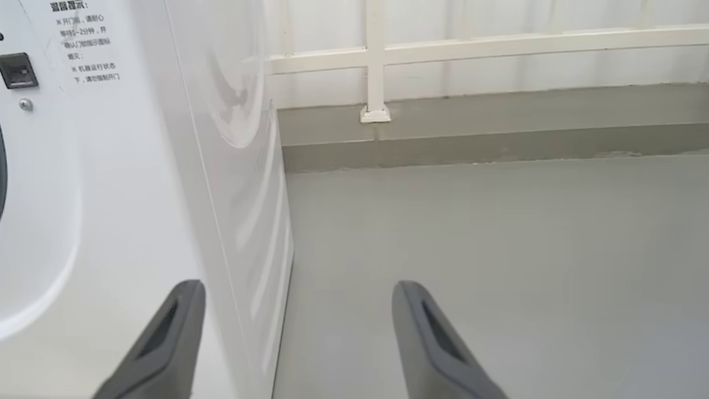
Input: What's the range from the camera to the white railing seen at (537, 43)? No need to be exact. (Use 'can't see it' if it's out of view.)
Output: 113 cm from the camera.
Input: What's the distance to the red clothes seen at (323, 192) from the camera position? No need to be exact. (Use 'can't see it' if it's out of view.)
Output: can't see it
